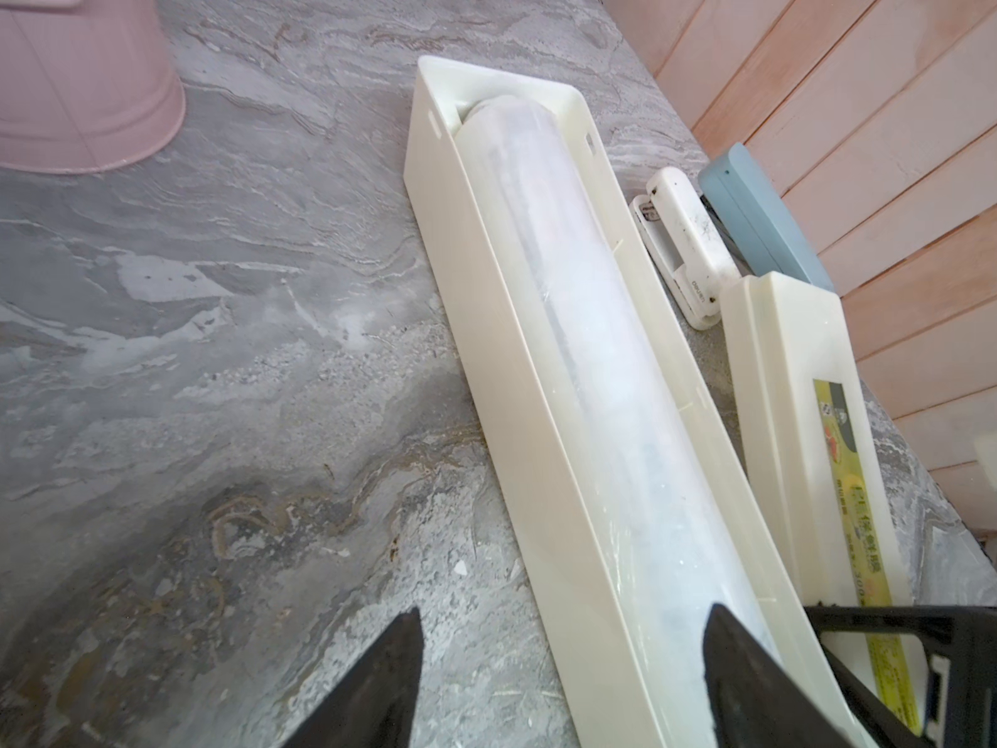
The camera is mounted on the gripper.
(1) how far to the yellow-green label seen at 888,657 from the fingertips
(Unit: centimeters)
Solution: 18.8 cm
